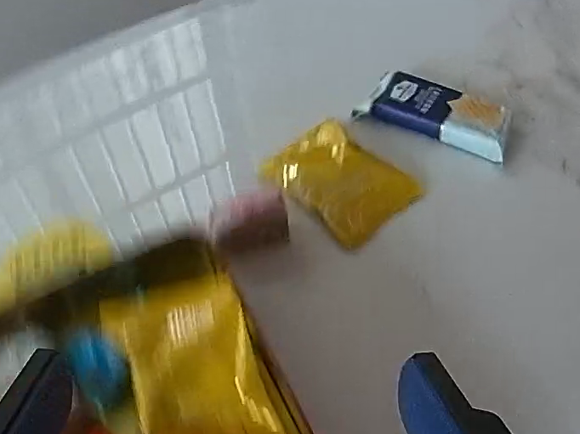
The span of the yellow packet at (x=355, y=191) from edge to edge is 81 mm.
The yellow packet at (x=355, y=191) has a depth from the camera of 326 mm.
